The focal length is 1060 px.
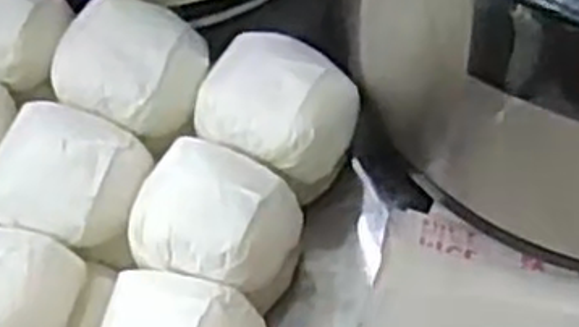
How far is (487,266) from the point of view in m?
0.59

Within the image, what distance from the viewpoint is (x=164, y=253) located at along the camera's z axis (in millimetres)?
542

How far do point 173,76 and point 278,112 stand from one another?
0.07 m

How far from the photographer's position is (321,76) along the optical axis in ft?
1.88

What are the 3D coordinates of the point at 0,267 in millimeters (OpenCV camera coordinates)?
(-141, 51, 528)

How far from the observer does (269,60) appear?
0.58 meters

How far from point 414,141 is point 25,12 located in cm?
22.6

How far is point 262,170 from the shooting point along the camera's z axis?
1.828 ft

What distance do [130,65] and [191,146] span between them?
0.196ft

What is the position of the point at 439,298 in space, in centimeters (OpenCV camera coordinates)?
(8.3, 7.5, 58.2)

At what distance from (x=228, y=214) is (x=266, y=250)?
0.03 metres

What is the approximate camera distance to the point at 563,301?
0.57m

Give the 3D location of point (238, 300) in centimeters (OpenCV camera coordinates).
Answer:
(-2.5, 6.8, 52.9)

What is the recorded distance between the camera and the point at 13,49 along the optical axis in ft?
1.98

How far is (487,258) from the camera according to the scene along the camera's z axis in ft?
1.96

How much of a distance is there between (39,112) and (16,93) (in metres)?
0.04

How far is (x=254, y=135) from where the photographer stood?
1.854 ft
